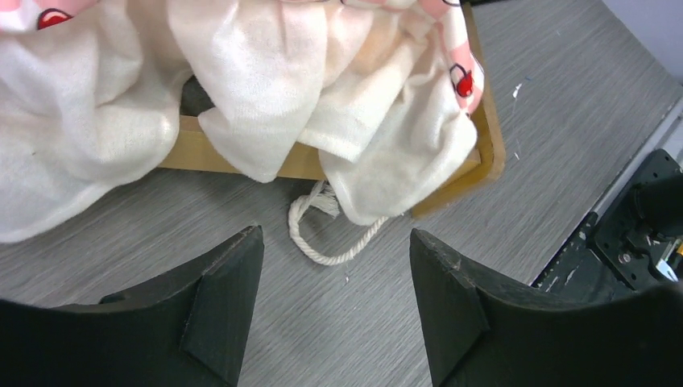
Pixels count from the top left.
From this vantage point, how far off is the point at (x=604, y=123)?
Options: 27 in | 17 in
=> 17 in
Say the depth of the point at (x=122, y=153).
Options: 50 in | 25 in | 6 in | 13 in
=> 6 in
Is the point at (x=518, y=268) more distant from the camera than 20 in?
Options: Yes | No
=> No
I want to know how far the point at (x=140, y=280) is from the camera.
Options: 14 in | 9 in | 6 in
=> 9 in
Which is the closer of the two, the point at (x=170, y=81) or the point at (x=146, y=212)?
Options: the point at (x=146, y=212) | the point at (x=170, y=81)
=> the point at (x=170, y=81)
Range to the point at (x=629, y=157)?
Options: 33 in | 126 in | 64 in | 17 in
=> 17 in
